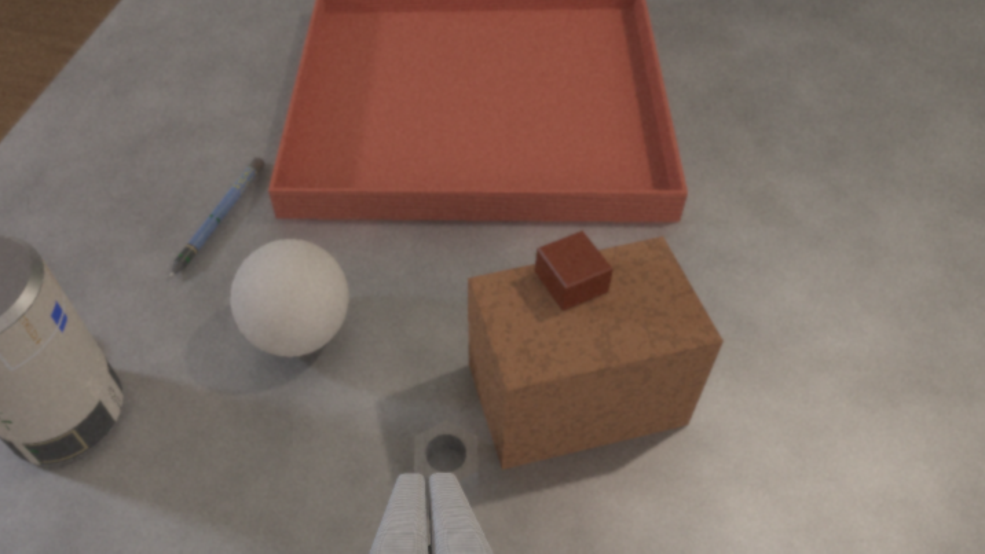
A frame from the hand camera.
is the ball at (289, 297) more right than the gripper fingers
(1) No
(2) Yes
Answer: 1
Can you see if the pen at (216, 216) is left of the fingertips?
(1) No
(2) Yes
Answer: 2
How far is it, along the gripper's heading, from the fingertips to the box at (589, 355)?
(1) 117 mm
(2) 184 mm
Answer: 2
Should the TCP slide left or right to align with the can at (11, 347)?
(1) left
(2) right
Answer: 1
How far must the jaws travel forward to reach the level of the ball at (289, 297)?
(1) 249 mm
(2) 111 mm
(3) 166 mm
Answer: 1
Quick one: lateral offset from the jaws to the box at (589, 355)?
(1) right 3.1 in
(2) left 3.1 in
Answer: 1
